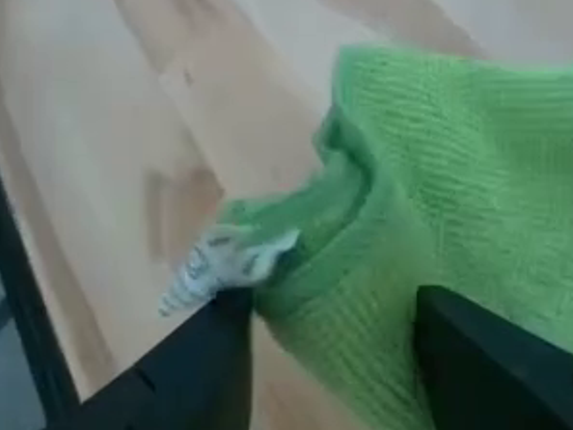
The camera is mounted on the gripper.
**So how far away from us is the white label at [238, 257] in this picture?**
10.4 centimeters

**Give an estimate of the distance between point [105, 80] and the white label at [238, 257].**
18.2 centimeters

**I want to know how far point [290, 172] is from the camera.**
19.9 centimeters

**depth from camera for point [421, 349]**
10.5 centimeters

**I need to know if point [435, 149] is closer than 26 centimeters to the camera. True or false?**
true

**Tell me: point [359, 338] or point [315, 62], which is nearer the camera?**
point [359, 338]

